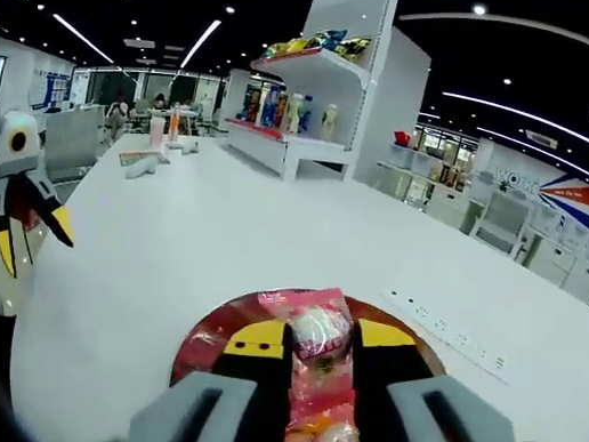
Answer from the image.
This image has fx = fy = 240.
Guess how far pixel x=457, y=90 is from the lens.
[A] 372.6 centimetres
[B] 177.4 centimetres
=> A
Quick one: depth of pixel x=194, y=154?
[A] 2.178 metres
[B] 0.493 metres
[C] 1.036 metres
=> C
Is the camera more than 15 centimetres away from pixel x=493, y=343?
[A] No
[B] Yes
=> B
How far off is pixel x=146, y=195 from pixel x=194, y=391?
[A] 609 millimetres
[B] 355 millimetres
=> A
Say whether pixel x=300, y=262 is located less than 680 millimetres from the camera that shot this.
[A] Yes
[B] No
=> A
